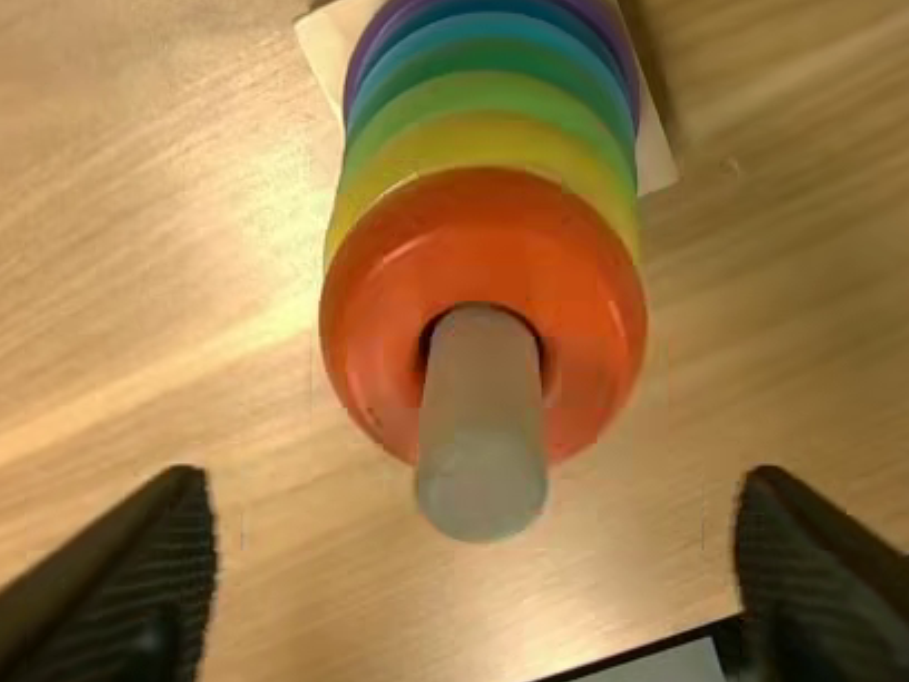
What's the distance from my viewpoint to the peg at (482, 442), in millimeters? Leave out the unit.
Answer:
87
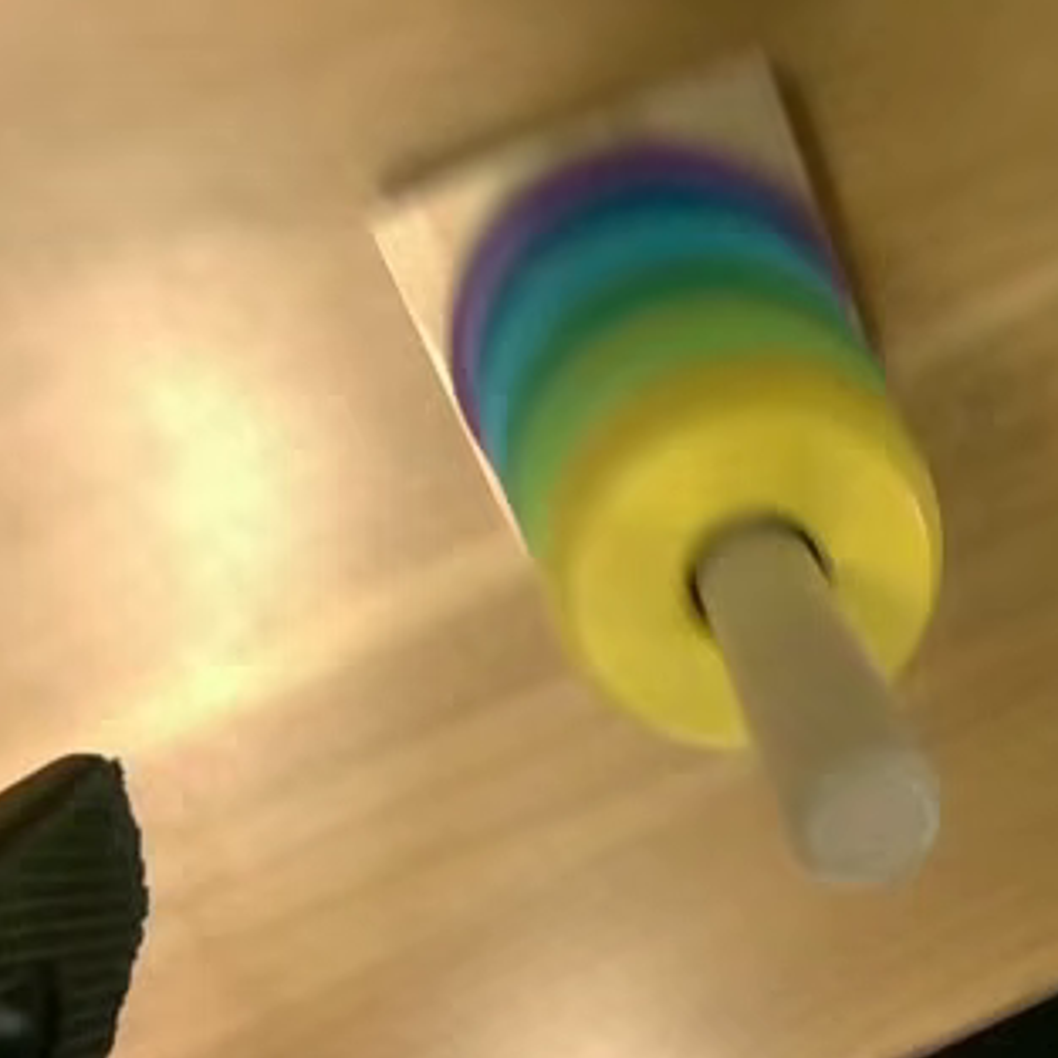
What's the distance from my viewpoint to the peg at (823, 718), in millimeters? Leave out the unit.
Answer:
117
